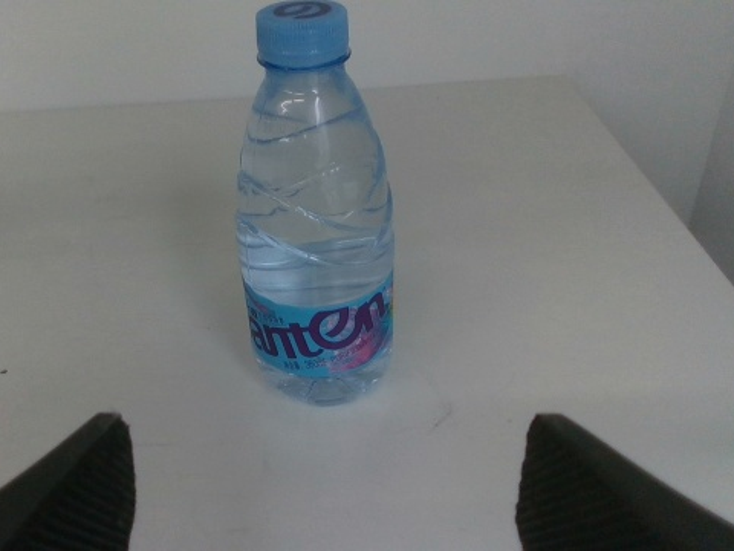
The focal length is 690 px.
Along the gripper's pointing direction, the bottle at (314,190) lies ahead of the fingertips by 149 mm.
